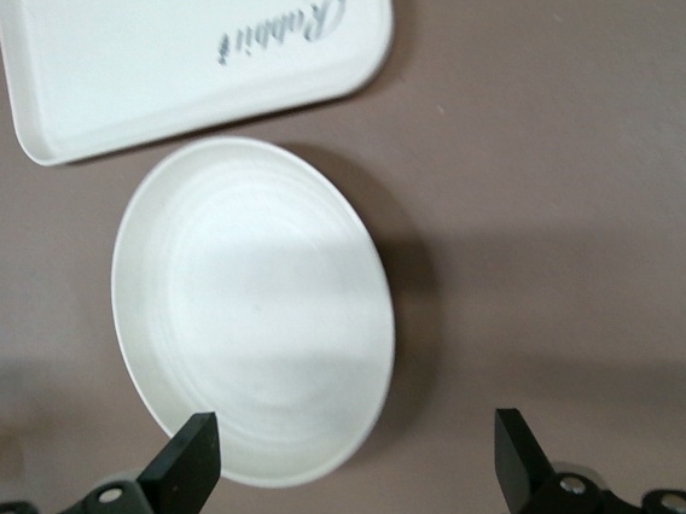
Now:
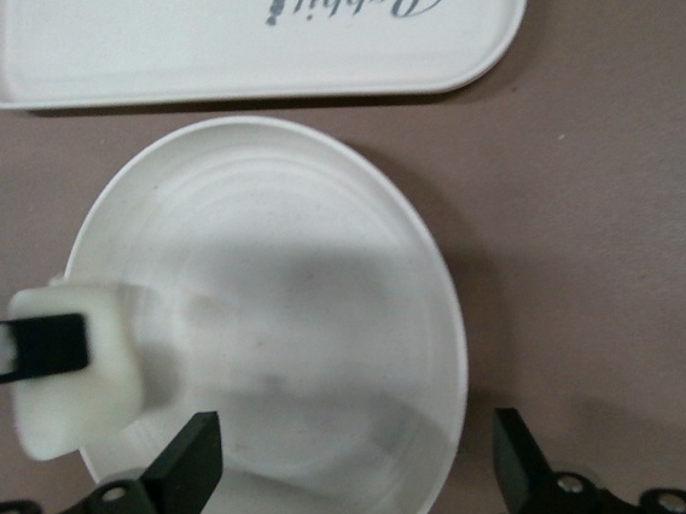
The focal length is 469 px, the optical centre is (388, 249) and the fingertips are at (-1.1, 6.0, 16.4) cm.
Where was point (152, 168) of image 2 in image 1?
[156, 191]
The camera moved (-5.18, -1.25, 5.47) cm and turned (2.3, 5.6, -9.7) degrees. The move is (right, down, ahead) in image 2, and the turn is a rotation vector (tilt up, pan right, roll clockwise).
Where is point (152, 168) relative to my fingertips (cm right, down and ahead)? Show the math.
In image 1: (156, 191)
Lens distortion: small
Without the rotation = (156, 191) rotated by (-2.3, -5.6, 9.7) degrees = (110, 163)
Shift in x = 110 − 152 = -42 px
Pixels from centre = 110 − 388 = -278 px
Depth = (focal length × move right − pixels from centre × move ahead) ÷ shift = (469 × (-5.18) − (-278) × 5.47) ÷ (-42) = (-2429.42 − (-1520.66)) ÷ (-42) = -908.76 ÷ (-42) = 21.6 cm
Right of the camera = (x − centre x) × depth ÷ focal length = (152 − 388) × 21.6 ÷ 469 = -10.9 cm
Down from the camera = (y − centre y) × depth ÷ focal length = (168 − 249) × 21.6 ÷ 469 = -3.7 cm
From the fingertips = (right, down, depth) − fingertips = (-10.9, -3.7, 21.6) − (-1.1, 6.0, 16.4) = (-9.8, -9.7, 5.2) cm
Between the fingers? no
